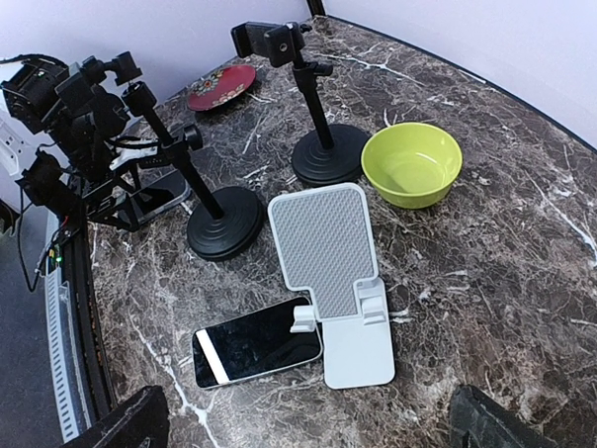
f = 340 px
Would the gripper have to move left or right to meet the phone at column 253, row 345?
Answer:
Left, I think.
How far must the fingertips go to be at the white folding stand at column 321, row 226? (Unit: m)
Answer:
The fingertips are 0.14 meters from the white folding stand at column 321, row 226.
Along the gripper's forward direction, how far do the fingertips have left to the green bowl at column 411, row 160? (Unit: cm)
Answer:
34 centimeters more.
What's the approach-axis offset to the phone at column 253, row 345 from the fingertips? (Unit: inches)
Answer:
Roughly 8 inches.
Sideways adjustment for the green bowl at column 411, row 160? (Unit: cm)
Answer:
About 13 centimeters to the right.
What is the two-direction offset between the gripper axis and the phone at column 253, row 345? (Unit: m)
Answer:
Aligning the claw with the phone at column 253, row 345 in the tool frame takes 0.06 meters to the left and 0.16 meters down.
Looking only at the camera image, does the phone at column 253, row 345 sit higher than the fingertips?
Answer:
Yes.
